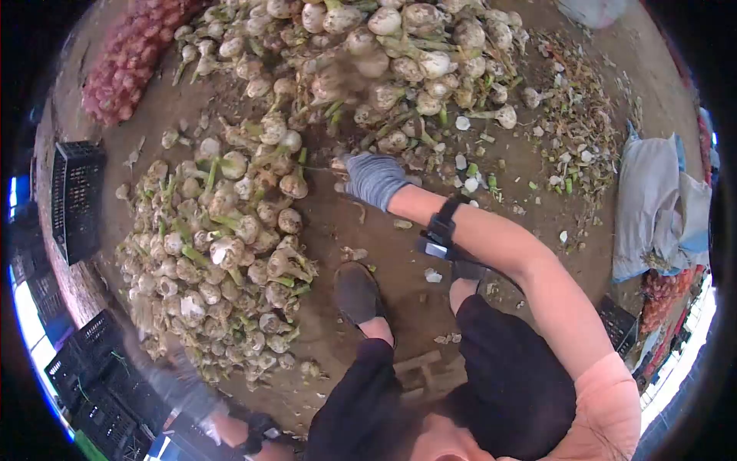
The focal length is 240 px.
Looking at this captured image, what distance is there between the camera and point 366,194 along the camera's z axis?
0.362 meters

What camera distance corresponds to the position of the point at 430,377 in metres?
0.547

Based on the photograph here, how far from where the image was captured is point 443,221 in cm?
30.0

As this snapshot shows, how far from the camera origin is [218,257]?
352 mm

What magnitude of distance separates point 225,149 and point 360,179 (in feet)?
1.149

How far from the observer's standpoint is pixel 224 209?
0.391 meters

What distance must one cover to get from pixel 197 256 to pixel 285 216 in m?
0.195

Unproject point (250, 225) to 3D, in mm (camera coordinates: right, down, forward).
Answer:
(-223, -17, 410)

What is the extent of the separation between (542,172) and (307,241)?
594mm

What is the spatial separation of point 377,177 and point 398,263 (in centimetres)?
23.7

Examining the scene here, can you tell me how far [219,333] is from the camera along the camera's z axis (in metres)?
0.471

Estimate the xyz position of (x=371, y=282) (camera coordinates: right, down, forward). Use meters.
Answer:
(0.008, 0.106, 0.511)

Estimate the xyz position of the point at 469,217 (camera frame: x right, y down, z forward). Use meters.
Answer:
(0.134, -0.022, 0.289)

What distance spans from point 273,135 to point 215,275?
28.8cm

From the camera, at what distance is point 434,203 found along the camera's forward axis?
1.115ft

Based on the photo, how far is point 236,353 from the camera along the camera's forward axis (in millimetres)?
514

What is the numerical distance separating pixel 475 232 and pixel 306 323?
49.0cm

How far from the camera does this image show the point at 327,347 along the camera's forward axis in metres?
0.599
